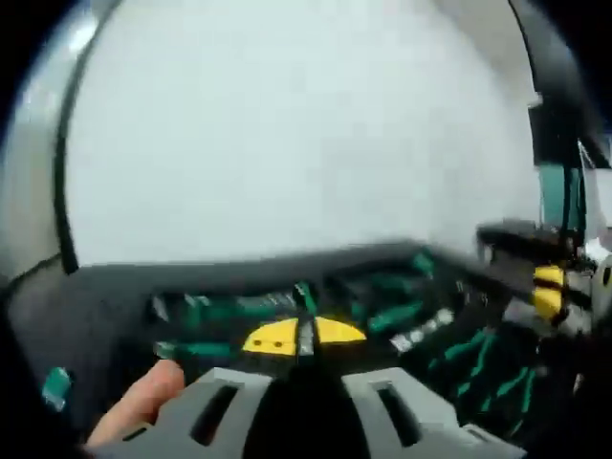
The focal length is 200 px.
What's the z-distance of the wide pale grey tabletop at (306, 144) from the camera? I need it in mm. 432 mm.
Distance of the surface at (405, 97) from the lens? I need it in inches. 16.9 in.
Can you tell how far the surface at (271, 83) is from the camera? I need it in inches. 14.8 in.
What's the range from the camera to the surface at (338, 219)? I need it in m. 0.496 m.
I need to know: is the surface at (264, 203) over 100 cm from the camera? No.
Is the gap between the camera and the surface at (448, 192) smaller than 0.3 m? No.
